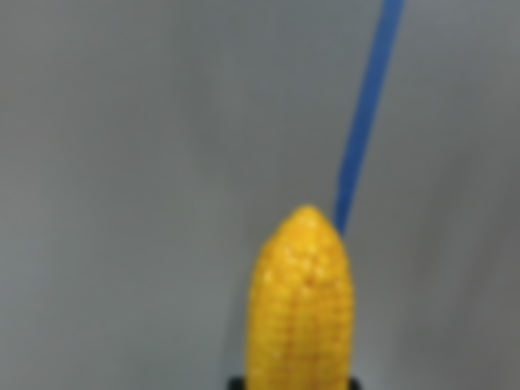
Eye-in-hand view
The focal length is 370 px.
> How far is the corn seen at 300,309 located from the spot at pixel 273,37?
14.2 cm
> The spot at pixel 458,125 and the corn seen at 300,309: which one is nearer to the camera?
the corn seen at 300,309
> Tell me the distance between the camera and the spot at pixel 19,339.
24.1 cm
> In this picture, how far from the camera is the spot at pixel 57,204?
22.7 cm
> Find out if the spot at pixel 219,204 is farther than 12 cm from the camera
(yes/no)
yes
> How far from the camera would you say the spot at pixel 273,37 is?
20.1 cm
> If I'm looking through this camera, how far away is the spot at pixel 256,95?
20.5 cm
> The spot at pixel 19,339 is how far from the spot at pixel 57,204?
9.4 cm
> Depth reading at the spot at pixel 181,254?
22.1 cm
